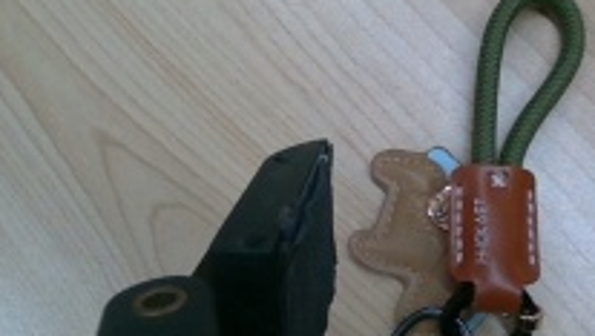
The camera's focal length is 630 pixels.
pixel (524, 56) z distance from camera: 7.5 inches
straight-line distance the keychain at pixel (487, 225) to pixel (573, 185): 1.5 inches
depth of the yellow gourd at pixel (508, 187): Yellow gourd not visible
